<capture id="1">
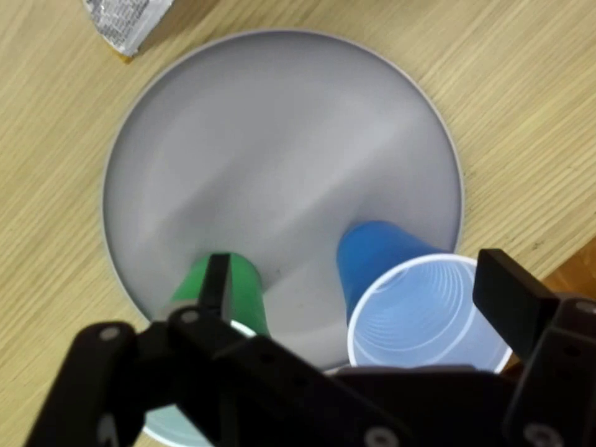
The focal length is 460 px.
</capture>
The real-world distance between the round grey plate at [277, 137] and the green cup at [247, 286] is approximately 10.7 centimeters.
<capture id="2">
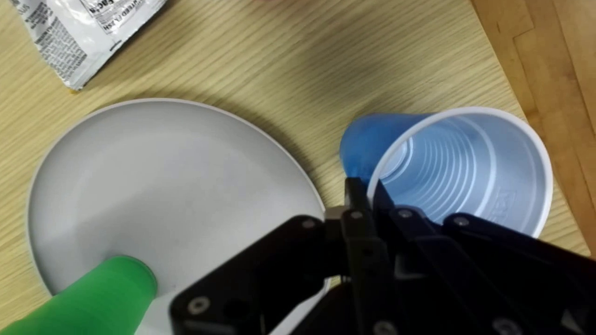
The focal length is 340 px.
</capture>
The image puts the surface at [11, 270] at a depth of 32.2 centimeters.
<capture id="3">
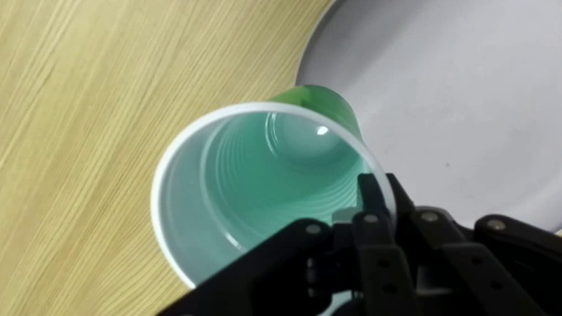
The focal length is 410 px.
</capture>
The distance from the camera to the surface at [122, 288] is 48.7 centimeters.
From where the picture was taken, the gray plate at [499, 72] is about 30.1 centimeters away.
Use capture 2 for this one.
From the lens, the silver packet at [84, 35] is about 23.5 centimeters away.
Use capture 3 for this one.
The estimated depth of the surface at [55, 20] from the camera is 38.8 centimeters.
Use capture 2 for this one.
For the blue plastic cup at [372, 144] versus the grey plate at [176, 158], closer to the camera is the blue plastic cup.
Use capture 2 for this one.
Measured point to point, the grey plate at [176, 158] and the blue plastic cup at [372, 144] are 17.2 centimeters apart.
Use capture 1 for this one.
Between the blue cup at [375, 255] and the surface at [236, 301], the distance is 8.7 centimeters.
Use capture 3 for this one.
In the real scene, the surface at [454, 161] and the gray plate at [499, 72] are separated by 7.7 centimeters, point to point.
